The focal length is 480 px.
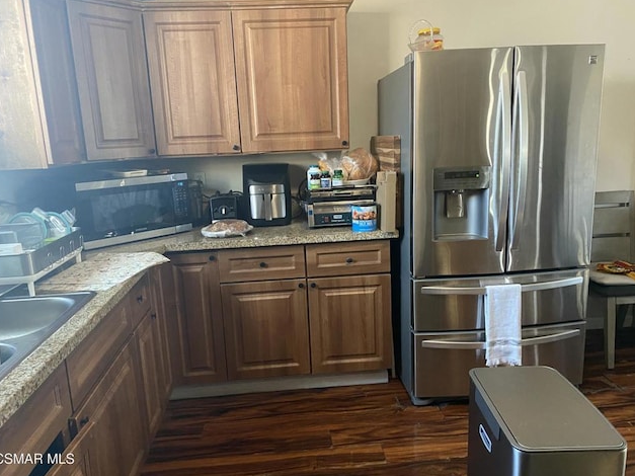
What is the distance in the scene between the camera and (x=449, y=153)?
7.31 feet

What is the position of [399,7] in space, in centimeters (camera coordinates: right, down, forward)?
(49, -137, 287)

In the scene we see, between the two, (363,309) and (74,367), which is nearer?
(74,367)

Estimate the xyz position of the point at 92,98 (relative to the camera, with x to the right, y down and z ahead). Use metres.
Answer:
(-1.06, -0.66, 2.27)

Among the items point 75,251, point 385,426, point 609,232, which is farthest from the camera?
point 609,232

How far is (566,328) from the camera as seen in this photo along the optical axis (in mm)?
2492

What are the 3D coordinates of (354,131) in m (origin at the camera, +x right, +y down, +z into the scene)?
(0.23, -0.67, 2.99)

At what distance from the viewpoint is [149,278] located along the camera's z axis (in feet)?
7.17

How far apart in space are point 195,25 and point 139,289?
1.38 meters

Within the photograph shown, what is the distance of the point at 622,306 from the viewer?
3.18m

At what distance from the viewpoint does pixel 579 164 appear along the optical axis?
231cm

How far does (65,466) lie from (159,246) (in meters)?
1.27

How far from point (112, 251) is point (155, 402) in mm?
733

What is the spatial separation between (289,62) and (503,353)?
1855 millimetres

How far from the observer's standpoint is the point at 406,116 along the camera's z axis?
2.29 meters

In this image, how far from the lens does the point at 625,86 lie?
3.04 metres

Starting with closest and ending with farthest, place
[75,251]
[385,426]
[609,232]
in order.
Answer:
1. [75,251]
2. [385,426]
3. [609,232]

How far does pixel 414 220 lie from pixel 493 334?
0.70m

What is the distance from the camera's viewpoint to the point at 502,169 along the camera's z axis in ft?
7.36

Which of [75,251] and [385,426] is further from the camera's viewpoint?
[385,426]

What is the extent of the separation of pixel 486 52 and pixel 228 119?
132 cm

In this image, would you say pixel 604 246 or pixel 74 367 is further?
pixel 604 246

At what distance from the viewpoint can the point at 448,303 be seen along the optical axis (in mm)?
2383
